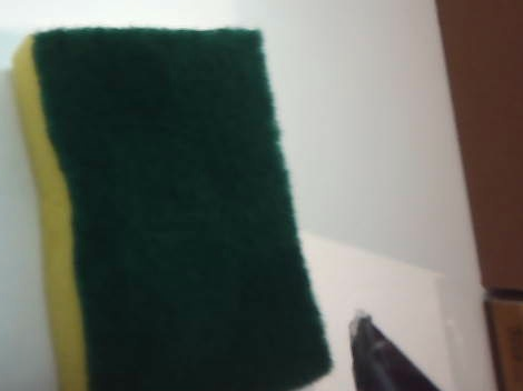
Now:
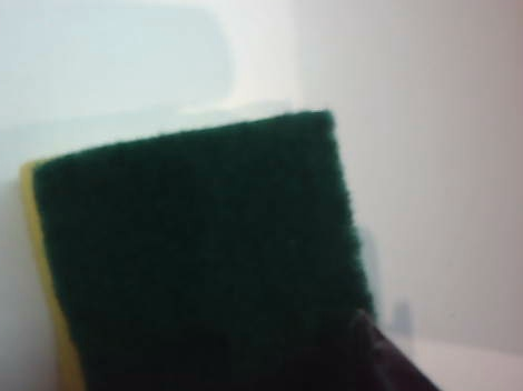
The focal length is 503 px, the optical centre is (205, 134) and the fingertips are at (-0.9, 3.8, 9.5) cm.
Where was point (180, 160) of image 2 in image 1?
[145, 48]
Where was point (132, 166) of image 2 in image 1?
[108, 45]
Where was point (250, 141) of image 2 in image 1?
[198, 44]
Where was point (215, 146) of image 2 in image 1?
[171, 42]
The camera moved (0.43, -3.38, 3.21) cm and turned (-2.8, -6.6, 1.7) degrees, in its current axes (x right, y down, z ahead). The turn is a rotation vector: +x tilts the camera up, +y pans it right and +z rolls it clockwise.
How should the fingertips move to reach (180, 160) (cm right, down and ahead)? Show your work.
Match in image 1: (145, 48)
Lens distortion: small
Corrected for the turn = (145, 48) rotated by (2.8, 6.6, -1.7) degrees = (200, 24)
Disparity in y = 24 − 160 = -136 px
Pixels from centre = 24 − 134 = -110 px
Depth = (focal length × move down − pixels from centre × move ahead) / disparity = (503 × (-3.38) − (-110) × 3.21) / (-136) = (-1700.14 − (-353.1)) / (-136) = -1347.04 / (-136) = 9.9 cm
Right of the camera = (x − centre x) × depth / focal length = (180 − 205) × 9.9 / 503 = -0.5 cm
Down from the camera = (y − centre y) × depth / focal length = (160 − 134) × 9.9 / 503 = 0.5 cm
From the fingertips = (right, down, depth) − fingertips = (-0.5, 0.5, 9.9) − (-0.9, 3.8, 9.5) = (0.4, -3.3, 0.4) cm
Between the fingers? no
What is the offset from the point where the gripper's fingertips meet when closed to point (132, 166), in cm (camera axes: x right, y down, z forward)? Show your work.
Match in image 1: (108, 45)
Lens distortion: small
Corrected for the turn = (108, 45) rotated by (2.8, 6.6, -1.7) degrees = (163, 23)
Disparity in y = 23 − 166 = -143 px
Pixels from centre = 23 − 134 = -111 px
Depth = (focal length × move down − pixels from centre × move ahead) / disparity = (503 × (-3.38) − (-111) × 3.21) / (-143) = (-1700.14 − (-356.31)) / (-143) = -1343.83 / (-143) = 9.4 cm
Right of the camera = (x − centre x) × depth / focal length = (132 − 205) × 9.4 / 503 = -1.4 cm
Down from the camera = (y − centre y) × depth / focal length = (166 − 134) × 9.4 / 503 = 0.6 cm
From the fingertips = (right, down, depth) − fingertips = (-1.4, 0.6, 9.4) − (-0.9, 3.8, 9.5) = (-0.5, -3.2, -0.1) cm
Between the fingers? no
